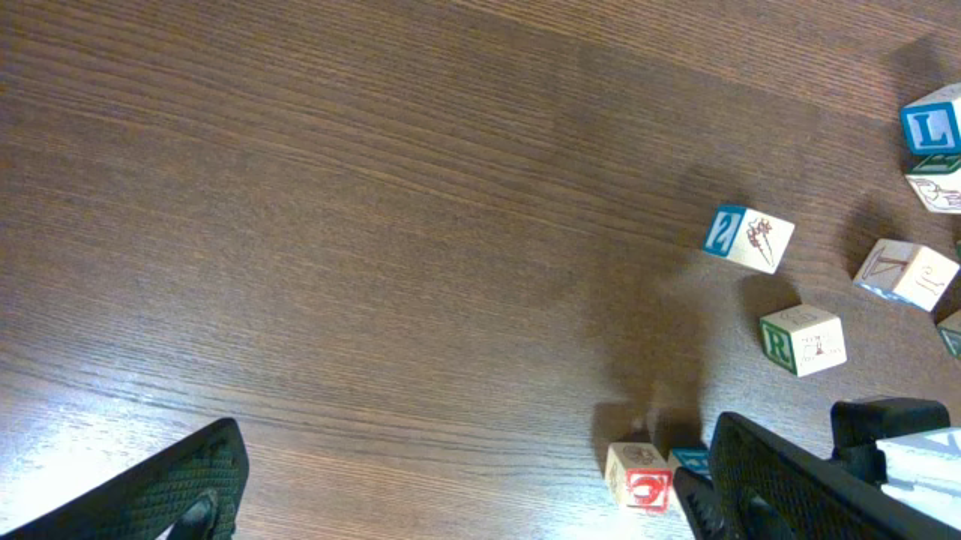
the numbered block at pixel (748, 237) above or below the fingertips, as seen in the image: Above
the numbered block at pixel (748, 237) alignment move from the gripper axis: 15 centimetres right, 3 centimetres down
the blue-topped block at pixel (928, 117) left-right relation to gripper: Right
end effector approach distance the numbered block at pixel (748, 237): 18 centimetres
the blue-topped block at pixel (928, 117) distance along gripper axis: 22 centimetres
